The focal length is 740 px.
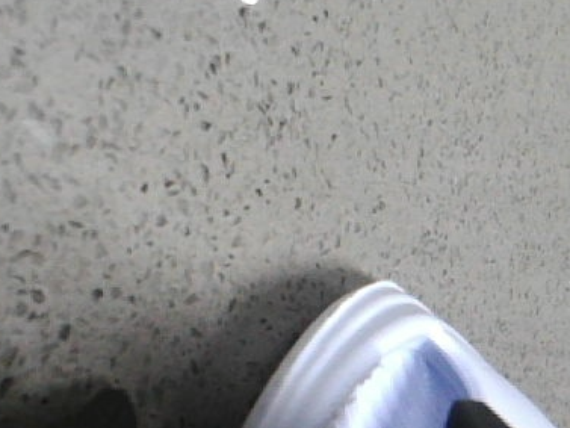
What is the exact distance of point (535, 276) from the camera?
0.262 m

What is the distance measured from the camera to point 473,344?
22.5 cm

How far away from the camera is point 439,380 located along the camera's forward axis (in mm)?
160

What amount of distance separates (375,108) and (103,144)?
82mm

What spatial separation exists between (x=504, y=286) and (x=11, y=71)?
17.8 centimetres

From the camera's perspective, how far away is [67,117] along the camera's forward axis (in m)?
0.118

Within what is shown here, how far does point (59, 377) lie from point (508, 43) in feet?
0.603

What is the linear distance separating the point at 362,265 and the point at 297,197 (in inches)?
1.16

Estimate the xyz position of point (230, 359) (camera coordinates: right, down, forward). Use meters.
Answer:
(-0.011, 0.028, 0.145)

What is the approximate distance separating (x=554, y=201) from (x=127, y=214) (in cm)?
19.4

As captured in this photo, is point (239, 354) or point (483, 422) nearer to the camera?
point (483, 422)

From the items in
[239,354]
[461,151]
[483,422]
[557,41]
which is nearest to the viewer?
[483,422]

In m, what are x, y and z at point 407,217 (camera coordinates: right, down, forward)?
(0.032, 0.001, 0.196)

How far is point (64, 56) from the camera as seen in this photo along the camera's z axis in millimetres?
117

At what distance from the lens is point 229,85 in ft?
0.476

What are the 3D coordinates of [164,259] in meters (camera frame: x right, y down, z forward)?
(-0.021, 0.008, 0.132)

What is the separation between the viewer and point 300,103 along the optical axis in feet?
0.531

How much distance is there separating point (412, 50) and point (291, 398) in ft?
0.365

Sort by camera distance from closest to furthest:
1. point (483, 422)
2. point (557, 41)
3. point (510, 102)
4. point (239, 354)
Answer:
point (483, 422), point (239, 354), point (510, 102), point (557, 41)

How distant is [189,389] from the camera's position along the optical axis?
137 millimetres

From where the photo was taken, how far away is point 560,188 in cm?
27.8

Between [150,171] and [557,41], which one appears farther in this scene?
[557,41]

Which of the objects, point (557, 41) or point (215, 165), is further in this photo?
point (557, 41)
